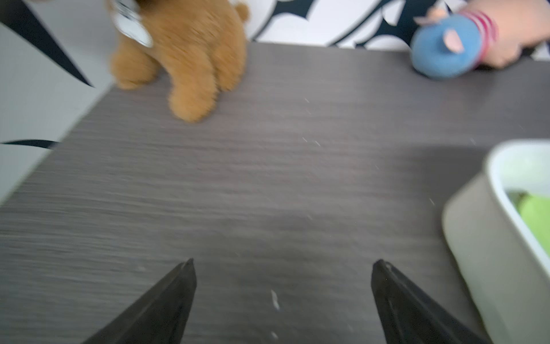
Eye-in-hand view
### Along the direction of approach, how far does the plush dog at x=186, y=36 lie ahead of the tips? Use millimetres.
Close to 165 mm.

### Which direction, left or right, aligns the end effector with the plush dog at x=186, y=36?
Left, judging by the image.

